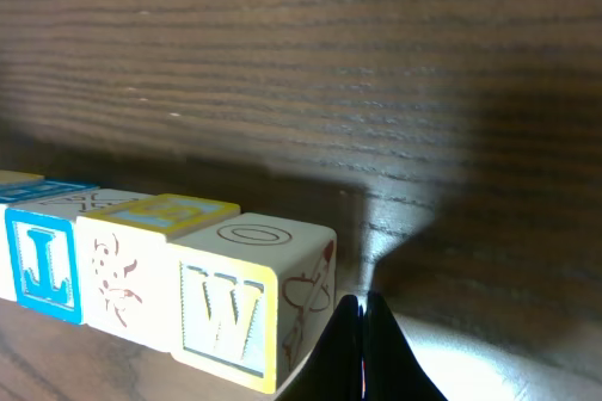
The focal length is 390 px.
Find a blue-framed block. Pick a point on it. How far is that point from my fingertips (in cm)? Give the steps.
Where the fingertips would meet: pixel (353, 326), depth ≈ 9.5 cm
Blue-framed block: pixel (41, 234), depth ≈ 9.9 cm
Ahead = object depth - fingertip depth = 9.9 - 9.5 = 0.4 cm
Right of the fingertips ≈ -8.1 cm
Down from the fingertips ≈ -2.2 cm
Total distance = √(ahead² + right² + down²) = √(0.4² + (-8.1)² + (-2.2)²) = 8.4 cm
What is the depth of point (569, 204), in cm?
8.2
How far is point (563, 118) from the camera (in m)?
0.08
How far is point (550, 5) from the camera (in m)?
0.08
